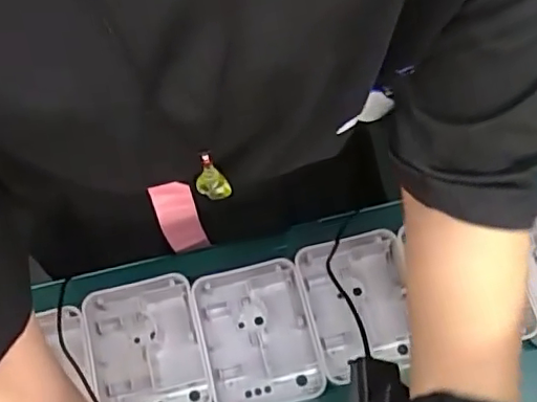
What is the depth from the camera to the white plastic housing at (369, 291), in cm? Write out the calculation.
Edge pixels: (368, 231), (402, 370)
Actual span parallel to the image plane ≈ 13.2 cm
Apparent span = √((402 − 368)² + (370 − 231)²) = 143 px
Focal length ≈ 610 px
Distance = focal length × actual span / apparent span = 610 × 13.2 / 143 = 56.3 cm
